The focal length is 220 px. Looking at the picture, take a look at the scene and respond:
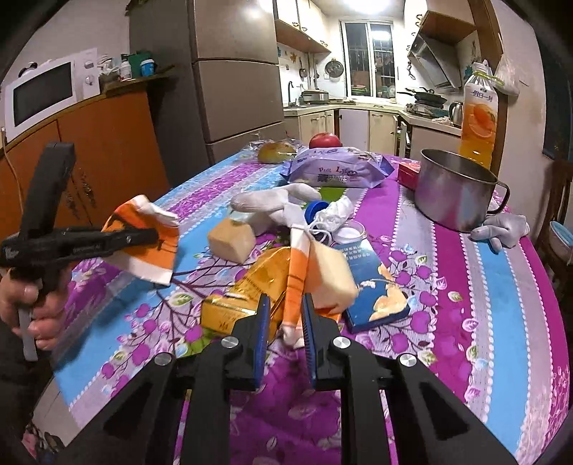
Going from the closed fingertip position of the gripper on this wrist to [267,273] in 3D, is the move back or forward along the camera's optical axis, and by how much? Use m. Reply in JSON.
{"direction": "forward", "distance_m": 0.056}

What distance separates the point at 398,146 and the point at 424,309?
182.5 cm

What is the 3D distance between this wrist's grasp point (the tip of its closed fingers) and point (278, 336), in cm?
5.9

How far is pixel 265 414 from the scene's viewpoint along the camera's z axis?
0.12 meters

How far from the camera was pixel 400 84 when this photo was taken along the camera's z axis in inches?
87.45

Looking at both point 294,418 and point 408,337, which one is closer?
point 294,418

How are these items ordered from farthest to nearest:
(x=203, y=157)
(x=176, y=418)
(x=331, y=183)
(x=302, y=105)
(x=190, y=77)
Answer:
(x=302, y=105), (x=203, y=157), (x=190, y=77), (x=331, y=183), (x=176, y=418)

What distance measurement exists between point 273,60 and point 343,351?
1.28 meters

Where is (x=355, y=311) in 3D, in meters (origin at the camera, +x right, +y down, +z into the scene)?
(0.057, 0.055, 0.168)

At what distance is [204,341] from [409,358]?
16.4 centimetres

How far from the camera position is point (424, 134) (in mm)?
1115

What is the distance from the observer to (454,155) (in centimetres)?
28.7

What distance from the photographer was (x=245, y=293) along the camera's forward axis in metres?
0.17

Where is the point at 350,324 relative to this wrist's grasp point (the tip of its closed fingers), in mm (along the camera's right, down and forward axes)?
(51, 28, 33)

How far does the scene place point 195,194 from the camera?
1.384ft

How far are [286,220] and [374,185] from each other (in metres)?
0.22

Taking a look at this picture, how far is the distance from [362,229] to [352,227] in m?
0.01

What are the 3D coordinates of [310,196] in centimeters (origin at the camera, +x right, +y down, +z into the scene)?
(3.0, -6.0, 27.0)

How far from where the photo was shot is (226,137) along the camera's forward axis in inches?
31.47

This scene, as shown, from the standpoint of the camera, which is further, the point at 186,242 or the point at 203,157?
the point at 203,157

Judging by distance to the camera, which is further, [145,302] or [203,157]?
[203,157]

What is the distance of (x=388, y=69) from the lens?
2208 mm

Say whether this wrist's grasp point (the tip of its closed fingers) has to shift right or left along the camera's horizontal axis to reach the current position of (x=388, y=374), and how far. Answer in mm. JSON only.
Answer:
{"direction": "right", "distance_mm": 36}

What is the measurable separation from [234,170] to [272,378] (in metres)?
0.48

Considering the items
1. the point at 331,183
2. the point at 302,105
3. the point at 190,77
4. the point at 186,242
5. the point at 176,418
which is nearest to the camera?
the point at 176,418

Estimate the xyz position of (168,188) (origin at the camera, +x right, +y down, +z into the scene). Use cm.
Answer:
(-53.7, -25.4, 87.5)

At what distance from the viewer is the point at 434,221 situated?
0.907 feet
